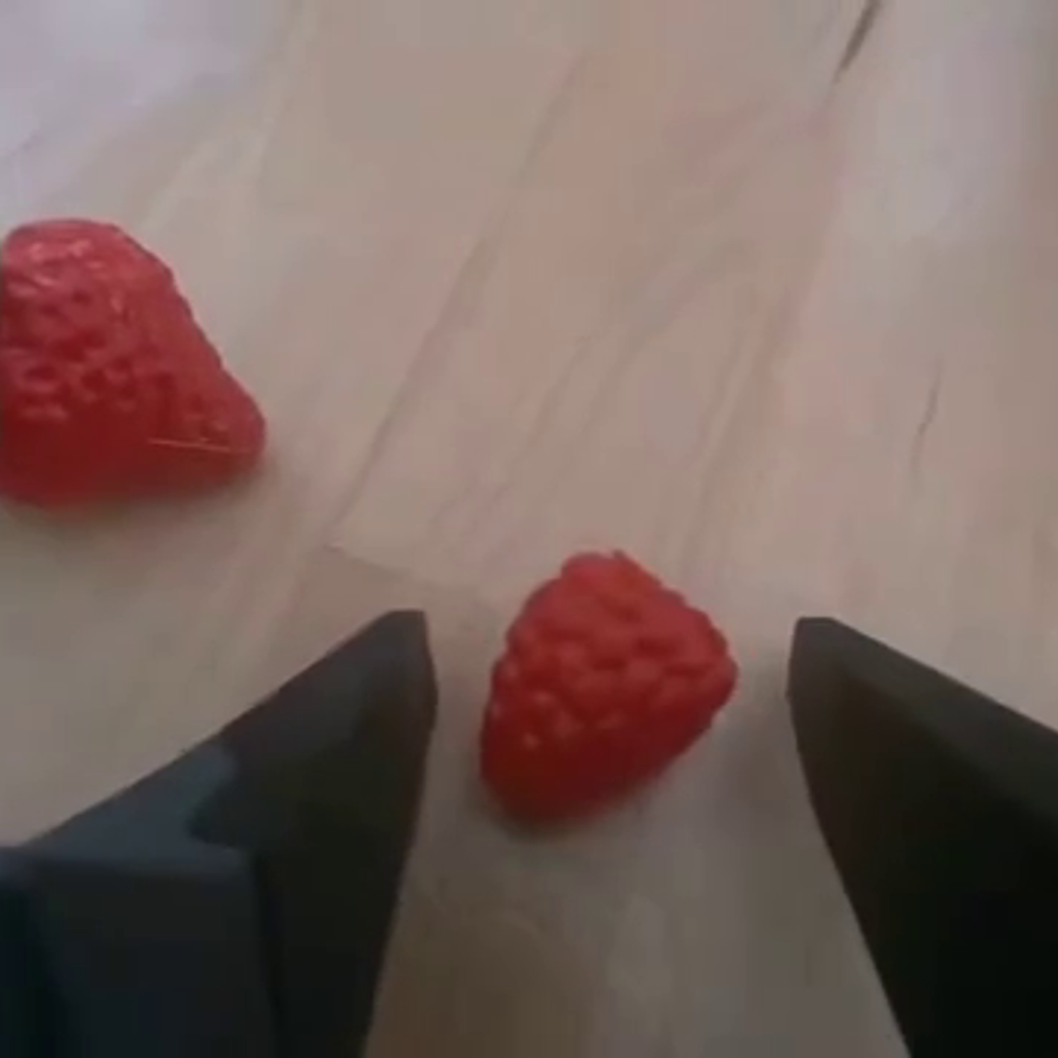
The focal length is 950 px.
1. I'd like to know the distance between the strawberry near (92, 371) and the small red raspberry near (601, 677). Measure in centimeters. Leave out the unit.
6.4
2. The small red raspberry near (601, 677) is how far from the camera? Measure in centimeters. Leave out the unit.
9.6
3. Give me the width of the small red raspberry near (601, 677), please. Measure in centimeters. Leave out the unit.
2.9
